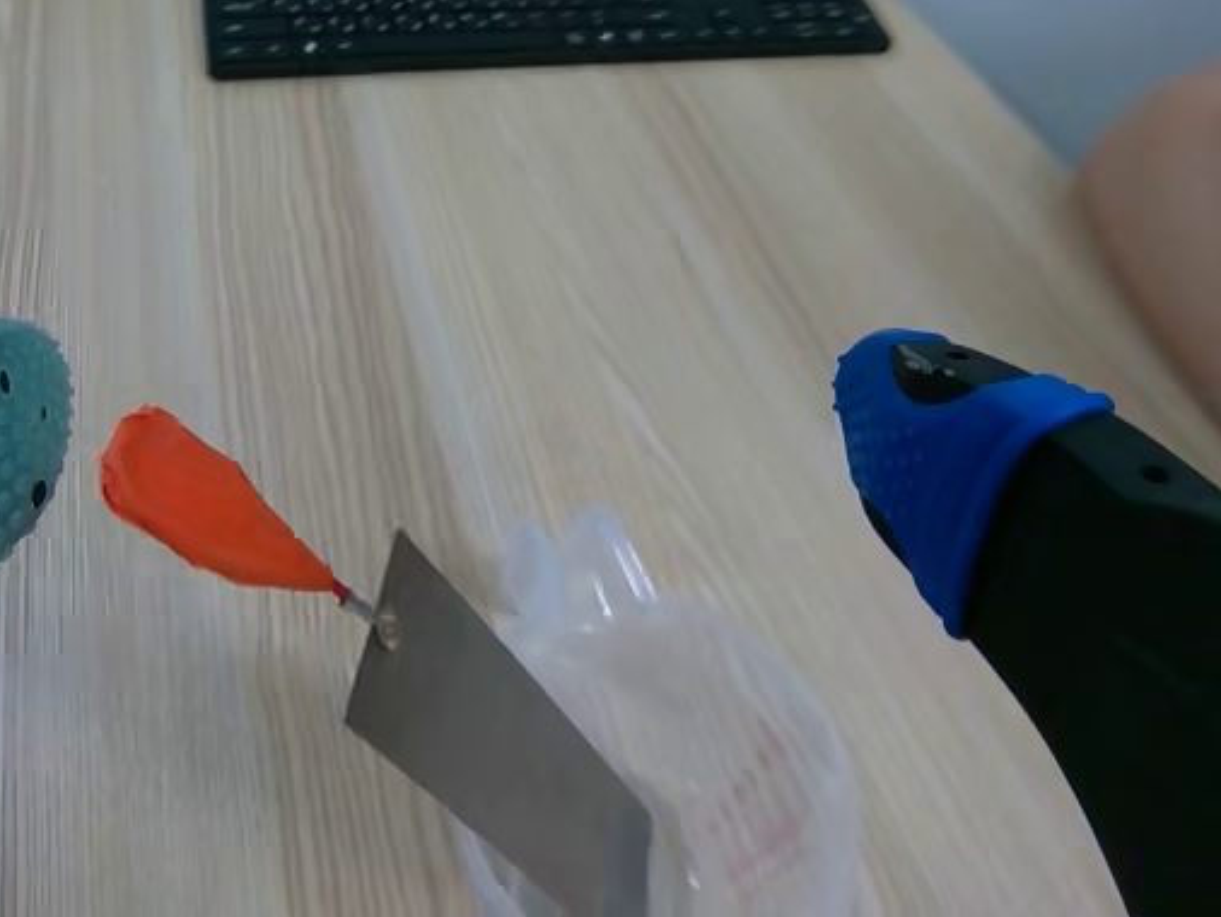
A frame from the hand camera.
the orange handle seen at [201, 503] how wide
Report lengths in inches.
0.6 in.
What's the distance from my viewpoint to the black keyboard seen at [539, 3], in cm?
56.3 cm.
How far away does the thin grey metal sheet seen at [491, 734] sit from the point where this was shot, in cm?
21.2 cm.
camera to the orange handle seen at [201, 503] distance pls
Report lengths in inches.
6.2 in.
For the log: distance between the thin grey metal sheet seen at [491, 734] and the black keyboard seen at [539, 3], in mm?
455 mm.
